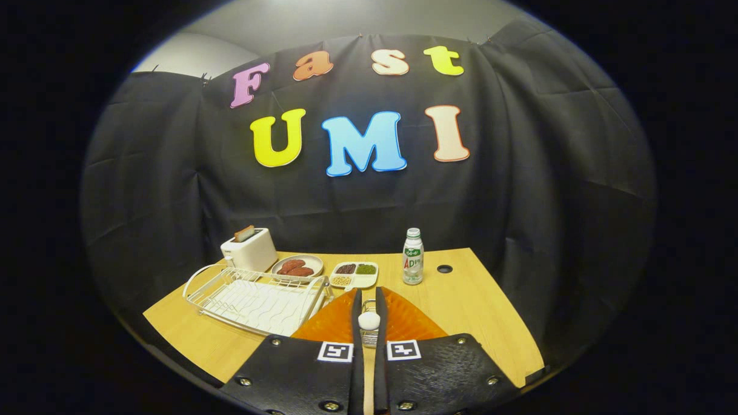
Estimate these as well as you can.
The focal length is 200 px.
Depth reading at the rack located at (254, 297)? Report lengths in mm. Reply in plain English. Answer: From the look of it, the rack located at (254, 297) is 473 mm from the camera.
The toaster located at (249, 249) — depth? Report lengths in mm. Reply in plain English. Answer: In this image, the depth of the toaster located at (249, 249) is roughly 575 mm.
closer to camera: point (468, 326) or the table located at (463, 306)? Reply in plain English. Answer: Of point (468, 326) and the table located at (463, 306), the camera is closer to point (468, 326).
